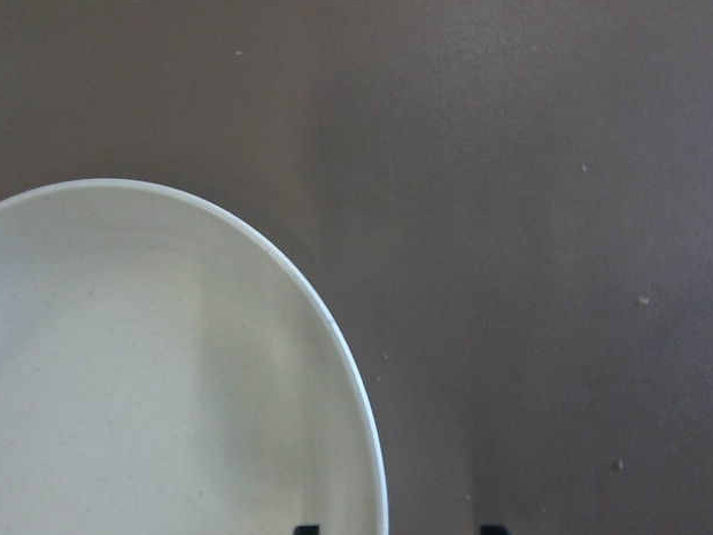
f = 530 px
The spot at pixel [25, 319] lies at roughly 19.1 centimeters from the camera.
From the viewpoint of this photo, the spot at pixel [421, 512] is 16.3 centimeters away.
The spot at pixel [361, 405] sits 16.2 centimeters from the camera.
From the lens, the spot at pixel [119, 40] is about 22.2 centimeters away.
